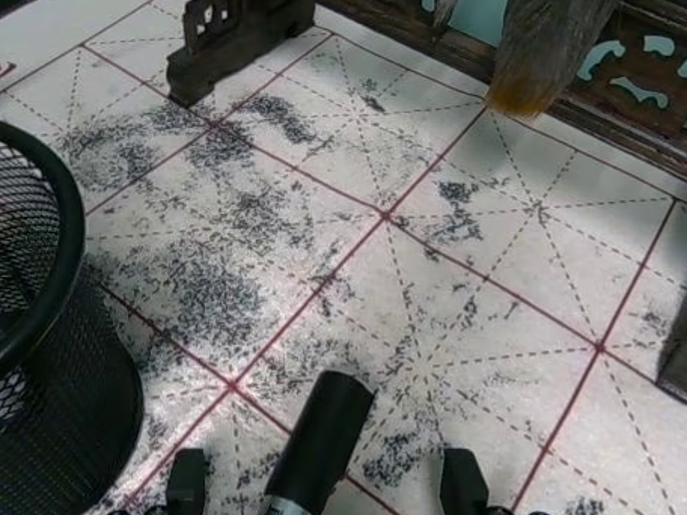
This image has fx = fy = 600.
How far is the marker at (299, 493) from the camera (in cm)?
18.3
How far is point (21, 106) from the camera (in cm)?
29.2
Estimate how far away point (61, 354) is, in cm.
13.7
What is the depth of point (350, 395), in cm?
19.6
